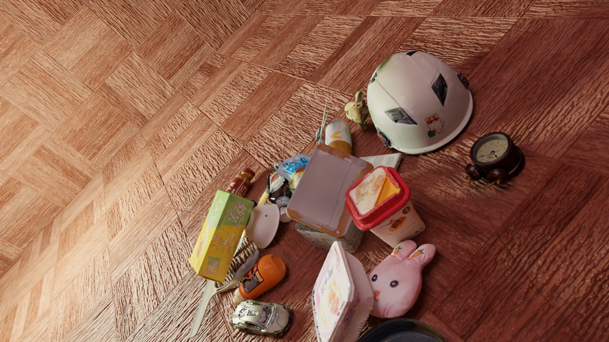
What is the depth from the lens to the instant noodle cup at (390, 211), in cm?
82.4
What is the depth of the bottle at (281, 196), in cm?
117.0
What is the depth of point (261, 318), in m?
0.902
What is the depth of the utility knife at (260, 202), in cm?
117.3
